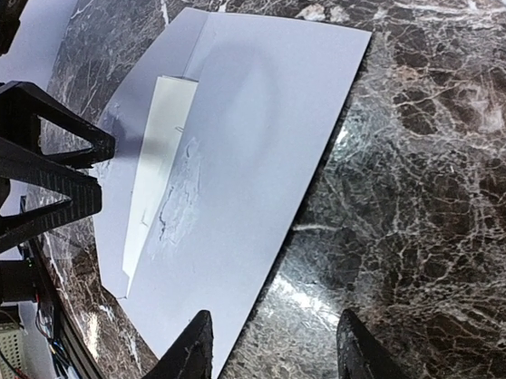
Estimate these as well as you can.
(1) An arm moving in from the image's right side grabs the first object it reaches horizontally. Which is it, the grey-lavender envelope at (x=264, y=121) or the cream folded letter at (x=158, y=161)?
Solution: the grey-lavender envelope
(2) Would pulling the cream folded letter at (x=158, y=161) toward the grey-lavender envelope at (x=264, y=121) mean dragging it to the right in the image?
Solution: yes
